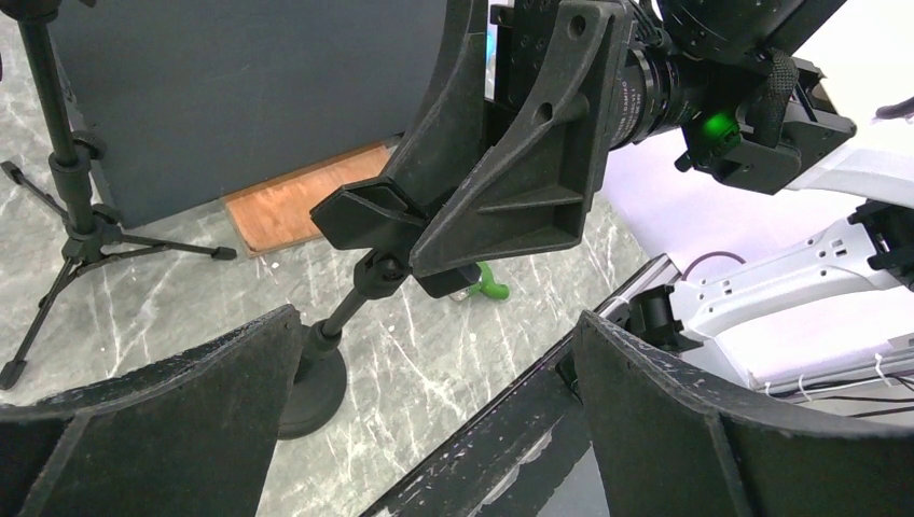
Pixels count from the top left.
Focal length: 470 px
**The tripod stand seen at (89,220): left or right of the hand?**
left

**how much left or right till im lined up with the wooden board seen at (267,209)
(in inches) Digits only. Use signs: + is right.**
-7.9

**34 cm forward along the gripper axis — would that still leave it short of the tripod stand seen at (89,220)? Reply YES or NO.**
NO.

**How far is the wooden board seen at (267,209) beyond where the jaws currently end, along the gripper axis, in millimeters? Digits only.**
278

